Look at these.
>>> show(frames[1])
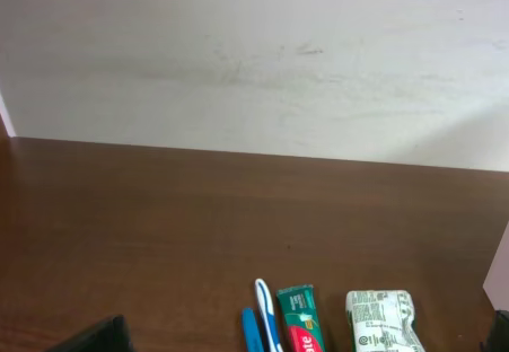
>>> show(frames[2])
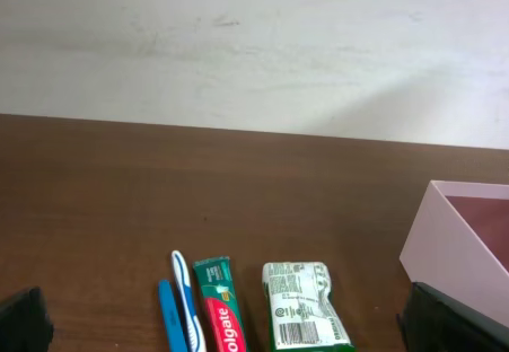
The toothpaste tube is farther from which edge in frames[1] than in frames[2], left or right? left
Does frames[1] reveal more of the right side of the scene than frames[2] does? no
